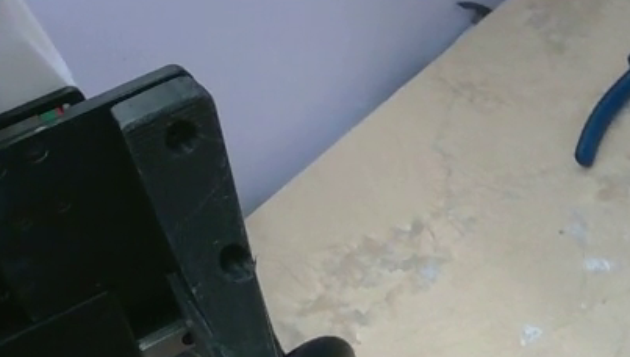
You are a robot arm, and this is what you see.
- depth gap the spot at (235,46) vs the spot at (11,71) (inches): 22.0
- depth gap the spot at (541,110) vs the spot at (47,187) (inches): 18.7
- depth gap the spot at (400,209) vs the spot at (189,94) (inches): 19.7
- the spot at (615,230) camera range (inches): 20.3
